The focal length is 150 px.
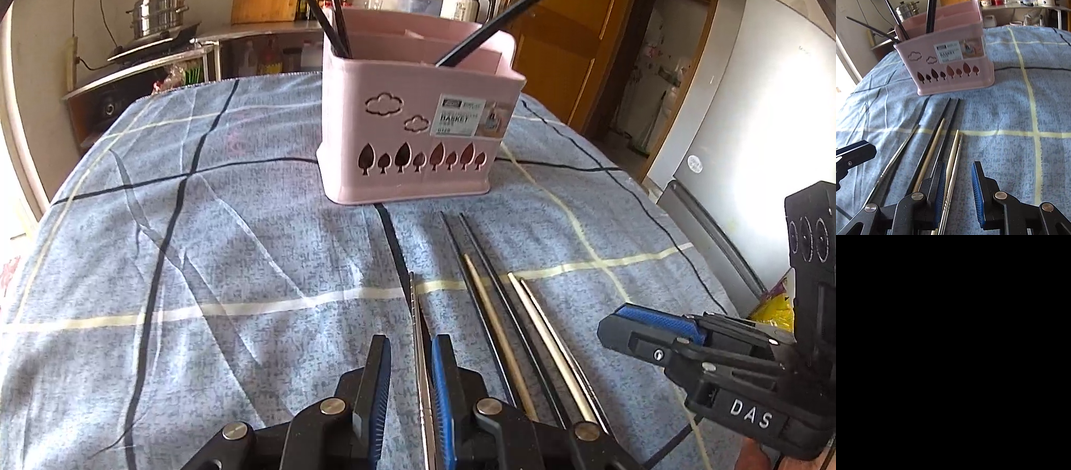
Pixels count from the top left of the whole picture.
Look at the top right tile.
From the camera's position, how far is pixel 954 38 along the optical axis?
0.657 ft

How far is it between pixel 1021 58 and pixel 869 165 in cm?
34.3

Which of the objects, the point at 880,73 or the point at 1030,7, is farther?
the point at 1030,7

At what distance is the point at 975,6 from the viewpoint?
0.728 ft

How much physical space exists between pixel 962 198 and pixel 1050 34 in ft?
1.647

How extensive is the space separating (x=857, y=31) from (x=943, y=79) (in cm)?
149.2

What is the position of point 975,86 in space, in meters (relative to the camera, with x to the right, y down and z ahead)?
(0.036, -0.051, 0.252)

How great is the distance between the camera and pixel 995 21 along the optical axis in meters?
1.245

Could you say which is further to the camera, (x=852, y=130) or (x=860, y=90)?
(x=860, y=90)

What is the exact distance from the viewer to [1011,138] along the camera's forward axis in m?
0.166

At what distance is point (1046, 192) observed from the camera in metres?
0.113

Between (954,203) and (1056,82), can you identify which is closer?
(954,203)

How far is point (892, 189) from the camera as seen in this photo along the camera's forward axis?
0.539 feet

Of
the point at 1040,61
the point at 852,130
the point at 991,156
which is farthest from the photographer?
the point at 852,130

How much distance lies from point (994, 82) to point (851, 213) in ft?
0.994

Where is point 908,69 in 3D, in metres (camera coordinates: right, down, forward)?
(-0.079, -0.086, 0.258)

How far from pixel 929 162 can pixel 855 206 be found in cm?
13.0

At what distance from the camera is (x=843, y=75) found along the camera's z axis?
127.6 cm

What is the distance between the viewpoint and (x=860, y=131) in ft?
0.875

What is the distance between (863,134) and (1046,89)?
32.5 cm

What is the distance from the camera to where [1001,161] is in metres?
0.151

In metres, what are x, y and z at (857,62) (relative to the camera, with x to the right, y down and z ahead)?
(-0.931, -0.545, 1.217)

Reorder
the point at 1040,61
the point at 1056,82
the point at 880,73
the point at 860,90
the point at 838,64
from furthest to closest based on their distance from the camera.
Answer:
1. the point at 838,64
2. the point at 880,73
3. the point at 860,90
4. the point at 1040,61
5. the point at 1056,82
